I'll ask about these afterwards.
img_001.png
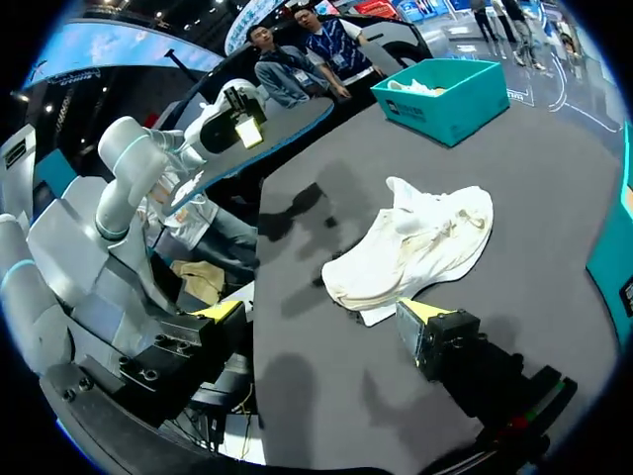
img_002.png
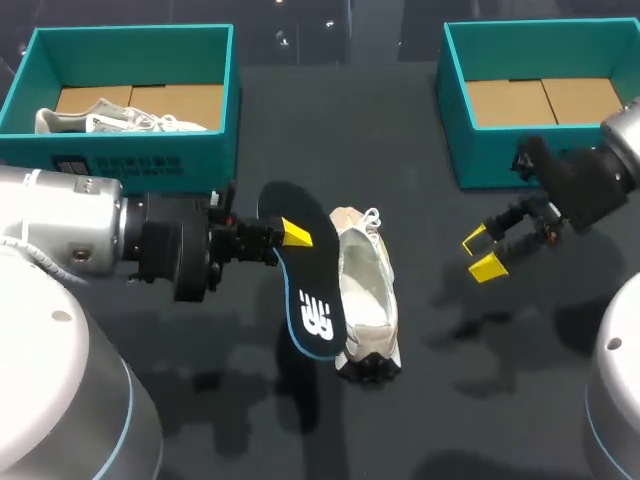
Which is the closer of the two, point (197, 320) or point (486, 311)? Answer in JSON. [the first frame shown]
{"estimate": "point (197, 320)"}
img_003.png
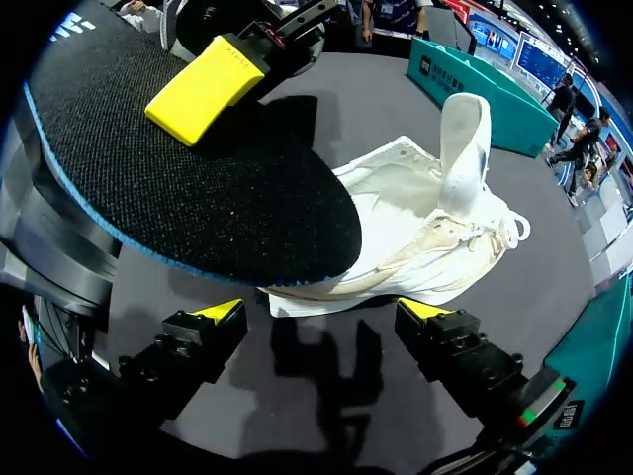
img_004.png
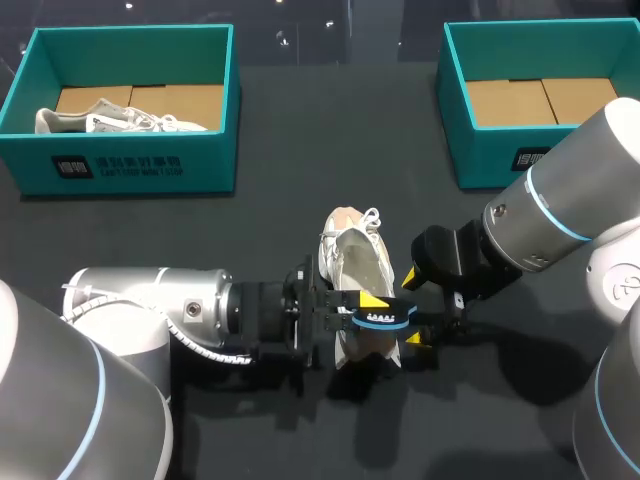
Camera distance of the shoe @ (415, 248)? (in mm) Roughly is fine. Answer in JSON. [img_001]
{"estimate_mm": 225}
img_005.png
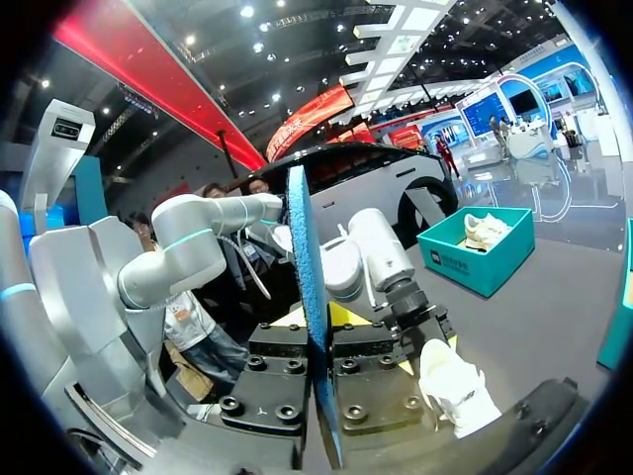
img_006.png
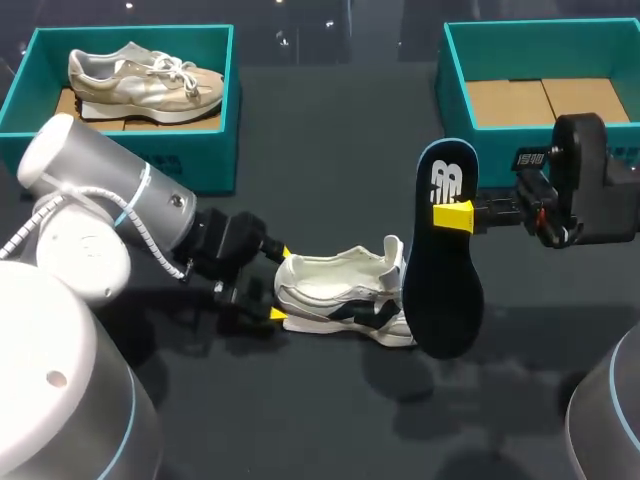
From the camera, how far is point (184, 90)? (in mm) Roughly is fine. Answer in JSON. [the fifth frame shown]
{"estimate_mm": 3634}
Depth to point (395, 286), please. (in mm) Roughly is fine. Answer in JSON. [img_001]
{"estimate_mm": 239}
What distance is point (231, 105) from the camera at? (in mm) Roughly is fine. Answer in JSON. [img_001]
{"estimate_mm": 251}
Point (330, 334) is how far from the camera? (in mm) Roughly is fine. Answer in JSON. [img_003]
{"estimate_mm": 172}
